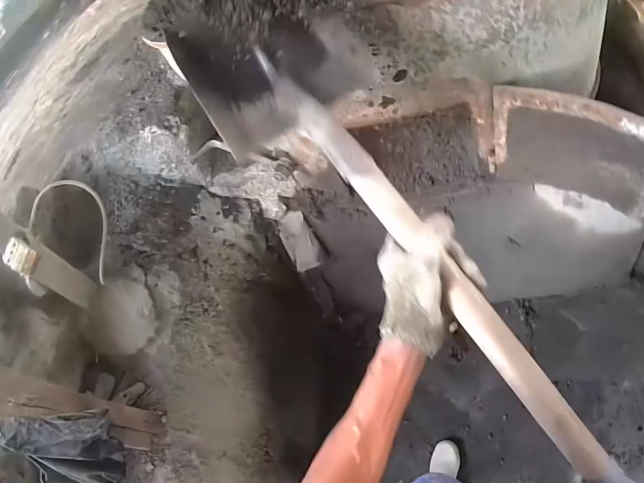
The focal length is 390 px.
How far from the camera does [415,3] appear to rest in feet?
1.786

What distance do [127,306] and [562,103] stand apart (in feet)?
3.631

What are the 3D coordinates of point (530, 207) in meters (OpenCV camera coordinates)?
(0.572, -0.097, 0.965)

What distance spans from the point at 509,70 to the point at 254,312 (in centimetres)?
96.7

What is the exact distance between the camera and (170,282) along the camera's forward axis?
95.8 cm

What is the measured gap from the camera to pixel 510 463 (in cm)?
106.6

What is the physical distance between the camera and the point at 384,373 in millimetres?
354

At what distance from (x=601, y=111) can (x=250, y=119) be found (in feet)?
2.111

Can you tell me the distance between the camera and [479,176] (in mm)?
961

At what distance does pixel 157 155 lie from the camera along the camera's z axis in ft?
3.260

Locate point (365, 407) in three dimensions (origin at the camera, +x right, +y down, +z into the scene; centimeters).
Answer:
(3.7, 16.0, 35.2)

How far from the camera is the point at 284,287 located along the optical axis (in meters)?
1.306

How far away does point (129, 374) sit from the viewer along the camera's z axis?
901 millimetres

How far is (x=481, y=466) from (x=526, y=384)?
3.499 feet

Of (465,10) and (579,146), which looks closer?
(465,10)

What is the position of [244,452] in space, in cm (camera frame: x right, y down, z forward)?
(-24.0, 57.1, 95.2)

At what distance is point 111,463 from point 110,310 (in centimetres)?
39.1

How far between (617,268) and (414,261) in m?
1.214

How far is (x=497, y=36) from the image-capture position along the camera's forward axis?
1.994 ft
